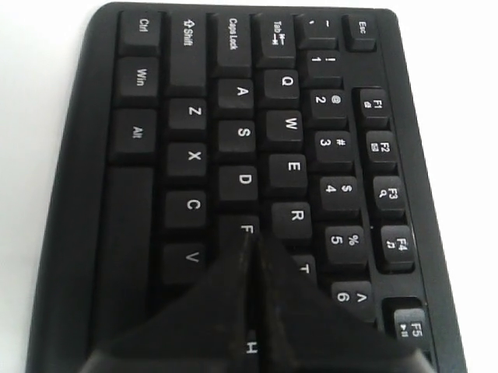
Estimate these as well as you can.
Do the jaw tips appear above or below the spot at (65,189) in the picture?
below
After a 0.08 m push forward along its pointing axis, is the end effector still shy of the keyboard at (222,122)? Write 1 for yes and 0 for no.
0
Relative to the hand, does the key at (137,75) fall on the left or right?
left
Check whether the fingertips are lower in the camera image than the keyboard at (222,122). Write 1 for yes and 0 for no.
1
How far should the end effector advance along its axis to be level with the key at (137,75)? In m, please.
around 0.055 m
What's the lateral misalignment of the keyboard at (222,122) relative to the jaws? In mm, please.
11 mm left
